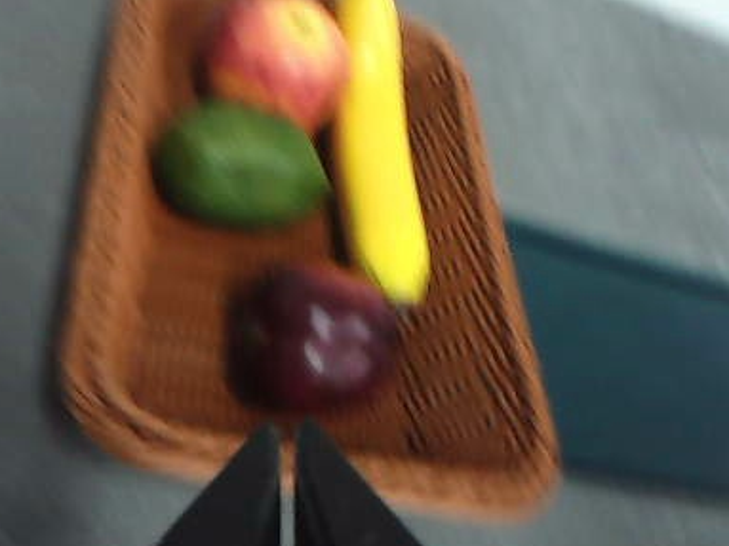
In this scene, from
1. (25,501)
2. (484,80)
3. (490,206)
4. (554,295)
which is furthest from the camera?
(484,80)

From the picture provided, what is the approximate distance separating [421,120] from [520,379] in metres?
0.174

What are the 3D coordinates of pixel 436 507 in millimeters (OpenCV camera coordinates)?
(25, 83, 314)

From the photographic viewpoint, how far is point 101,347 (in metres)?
0.276

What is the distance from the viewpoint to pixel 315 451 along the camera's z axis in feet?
0.365

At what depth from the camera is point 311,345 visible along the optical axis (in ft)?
1.063

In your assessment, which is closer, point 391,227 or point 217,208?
point 217,208

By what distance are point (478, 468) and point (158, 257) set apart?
6.36 inches

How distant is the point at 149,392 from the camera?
13.32 inches

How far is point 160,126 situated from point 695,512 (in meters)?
0.336

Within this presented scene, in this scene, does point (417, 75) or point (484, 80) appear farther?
point (484, 80)

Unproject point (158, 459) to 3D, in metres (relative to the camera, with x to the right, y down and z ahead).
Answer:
(-0.065, 0.059, 0.271)

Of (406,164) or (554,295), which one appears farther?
(554,295)

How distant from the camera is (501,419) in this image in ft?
1.203

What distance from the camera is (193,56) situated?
1.467 ft

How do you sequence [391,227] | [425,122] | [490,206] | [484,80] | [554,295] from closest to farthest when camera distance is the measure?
[391,227]
[490,206]
[425,122]
[554,295]
[484,80]

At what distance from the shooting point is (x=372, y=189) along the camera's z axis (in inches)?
16.20

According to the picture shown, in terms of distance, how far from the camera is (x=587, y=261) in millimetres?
545

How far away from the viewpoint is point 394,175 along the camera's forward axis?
41.7 centimetres

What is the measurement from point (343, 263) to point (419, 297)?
4.1 cm

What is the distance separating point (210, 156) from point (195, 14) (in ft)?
0.402

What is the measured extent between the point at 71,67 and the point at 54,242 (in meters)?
0.111

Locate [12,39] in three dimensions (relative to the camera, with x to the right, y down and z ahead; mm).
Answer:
(-175, -116, 413)
